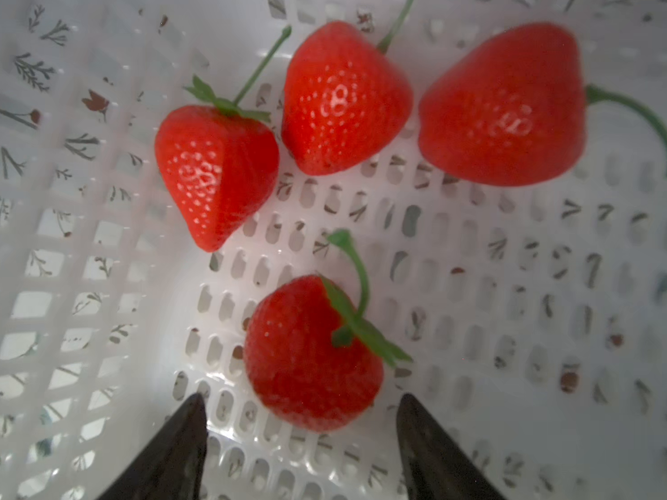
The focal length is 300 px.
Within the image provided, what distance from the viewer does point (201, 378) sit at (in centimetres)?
11.5

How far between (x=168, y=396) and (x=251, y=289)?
2.05 inches

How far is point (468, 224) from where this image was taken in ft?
0.359

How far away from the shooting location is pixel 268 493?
0.365 feet

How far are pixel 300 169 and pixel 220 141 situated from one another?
34mm

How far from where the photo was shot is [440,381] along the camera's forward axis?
10.7 cm

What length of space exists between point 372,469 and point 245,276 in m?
0.078

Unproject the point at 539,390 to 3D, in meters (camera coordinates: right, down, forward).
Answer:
(0.064, 0.041, 0.104)

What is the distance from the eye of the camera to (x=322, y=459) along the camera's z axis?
111 mm

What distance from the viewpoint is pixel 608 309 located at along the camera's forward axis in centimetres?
10.5

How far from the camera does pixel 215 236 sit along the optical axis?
0.318ft

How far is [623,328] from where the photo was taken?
104mm

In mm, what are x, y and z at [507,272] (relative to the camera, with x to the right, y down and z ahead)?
(57, 7, 107)

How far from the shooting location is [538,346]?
0.105 m

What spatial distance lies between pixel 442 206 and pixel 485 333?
0.042m

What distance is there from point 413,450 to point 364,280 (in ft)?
0.159

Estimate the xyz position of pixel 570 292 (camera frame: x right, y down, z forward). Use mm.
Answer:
(75, 12, 105)

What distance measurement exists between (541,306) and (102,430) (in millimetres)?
169
